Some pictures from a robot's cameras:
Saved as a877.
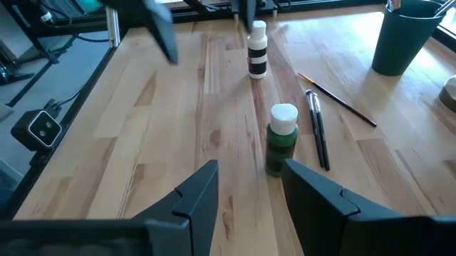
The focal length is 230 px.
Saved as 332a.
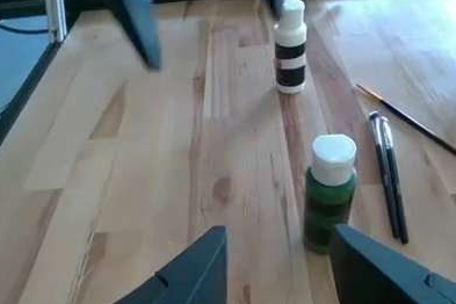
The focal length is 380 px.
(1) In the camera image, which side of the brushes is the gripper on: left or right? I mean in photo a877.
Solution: Left.
